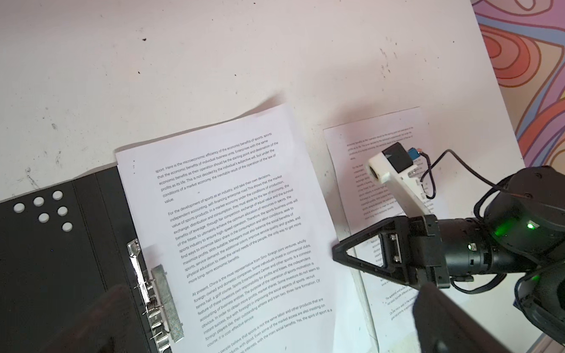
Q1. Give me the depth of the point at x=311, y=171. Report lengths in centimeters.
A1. ~39.3 cm

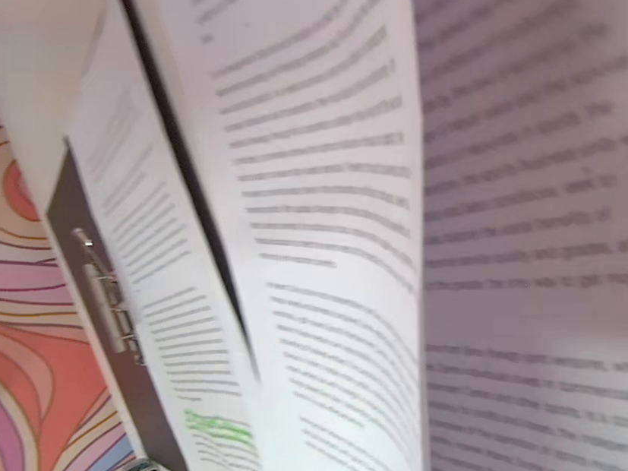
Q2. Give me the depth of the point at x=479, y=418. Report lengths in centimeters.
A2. ~14.0 cm

